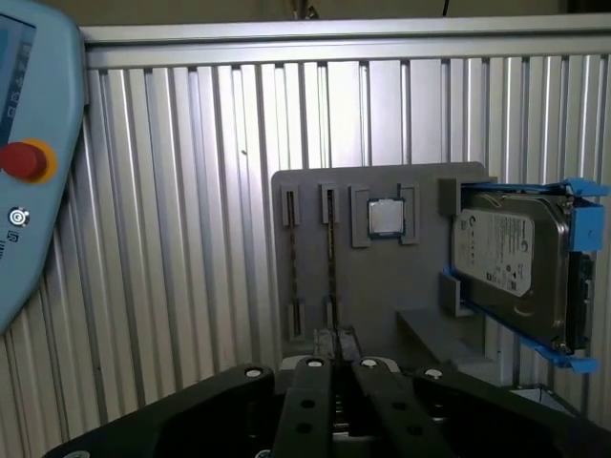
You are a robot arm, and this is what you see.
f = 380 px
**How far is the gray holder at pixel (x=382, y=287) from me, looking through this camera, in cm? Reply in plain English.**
The gray holder at pixel (x=382, y=287) sits about 37.3 centimeters away.

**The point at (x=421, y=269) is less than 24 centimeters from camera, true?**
no

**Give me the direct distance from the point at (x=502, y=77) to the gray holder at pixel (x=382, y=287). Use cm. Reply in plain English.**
approx 23.3 centimeters

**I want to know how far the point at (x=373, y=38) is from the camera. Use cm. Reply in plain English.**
Depth: 34.6 centimeters.

